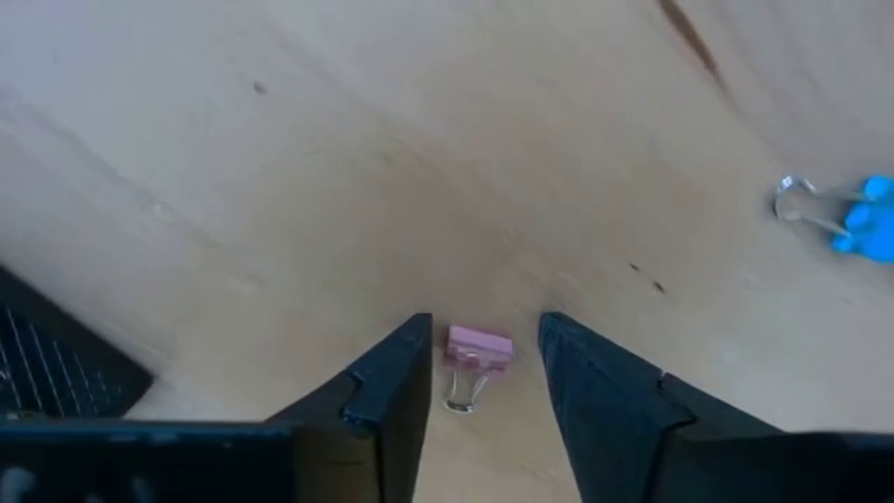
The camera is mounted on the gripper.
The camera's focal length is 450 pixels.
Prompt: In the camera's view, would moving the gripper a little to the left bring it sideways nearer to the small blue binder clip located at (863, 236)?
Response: no

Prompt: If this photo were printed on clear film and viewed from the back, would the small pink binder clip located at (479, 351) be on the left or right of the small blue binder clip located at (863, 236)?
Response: right

